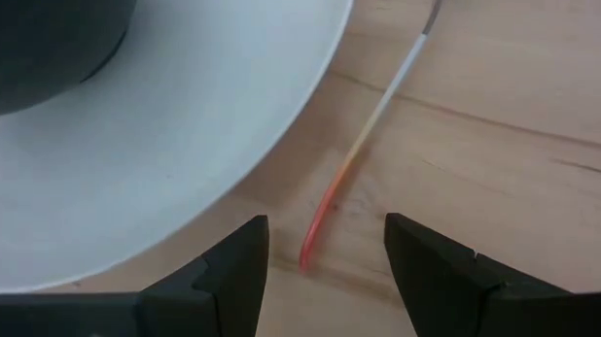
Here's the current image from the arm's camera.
Please tell me the depth of the white plate near 181,141 as seen from the camera. Report lengths in cm. Round it.
13 centimeters
Please compute the straight-line distance between the white plate near 181,141 and the spot at 439,286. Report lengths in cm. Round it.
10 centimeters
Estimate the camera's range to the spot at 431,192. Report lengths in cm. Round it.
11 centimeters
